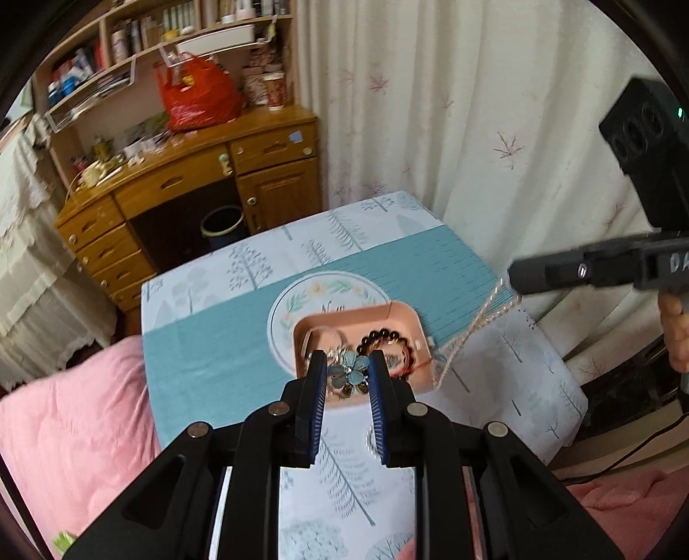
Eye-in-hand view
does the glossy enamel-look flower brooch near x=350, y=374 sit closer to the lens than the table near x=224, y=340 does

yes

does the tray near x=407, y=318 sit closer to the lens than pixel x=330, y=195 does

yes

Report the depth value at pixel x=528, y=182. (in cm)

~33.0 centimeters

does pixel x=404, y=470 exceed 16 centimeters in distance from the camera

yes

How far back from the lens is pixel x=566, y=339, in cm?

~34.8 centimeters

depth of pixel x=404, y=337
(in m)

~0.395 meters

